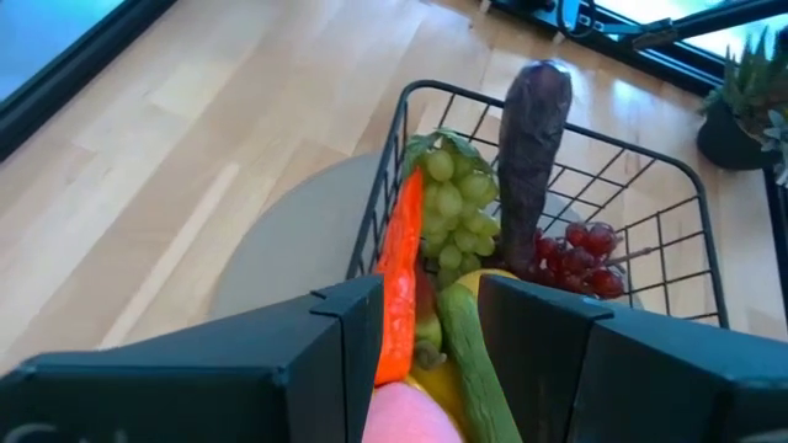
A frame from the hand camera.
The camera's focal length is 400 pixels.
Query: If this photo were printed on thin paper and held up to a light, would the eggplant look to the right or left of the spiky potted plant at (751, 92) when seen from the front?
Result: left
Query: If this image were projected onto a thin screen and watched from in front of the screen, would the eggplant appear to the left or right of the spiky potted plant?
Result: left
